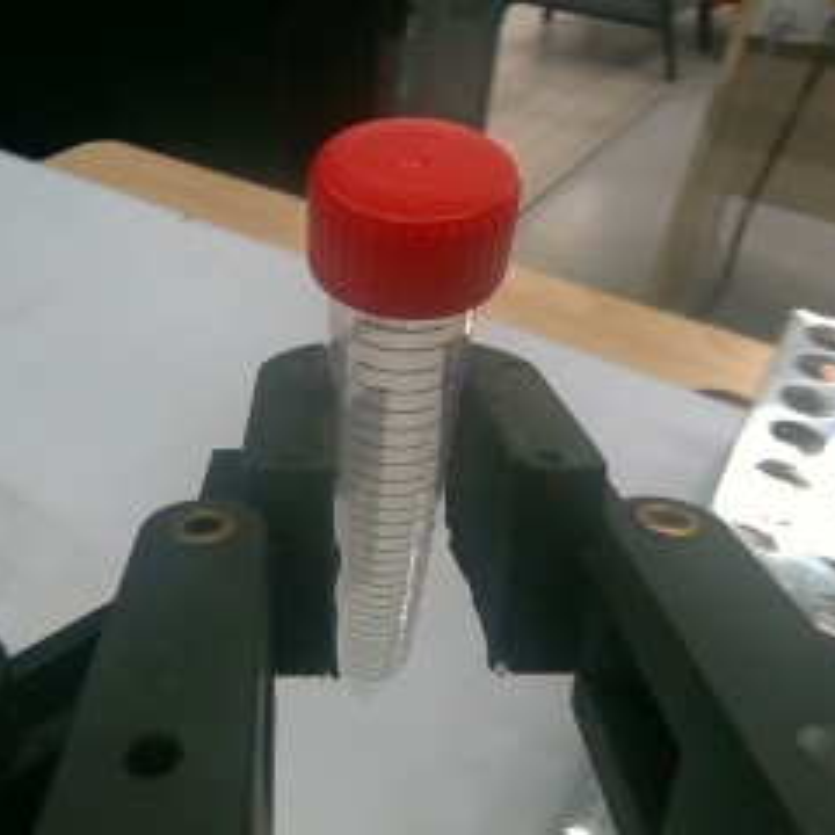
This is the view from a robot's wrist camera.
[request] I'm about to grab the red cap at pixel (412, 182). How wide is it?
A) 1.9cm
B) 3.7cm
C) 7.2cm
[reply] A
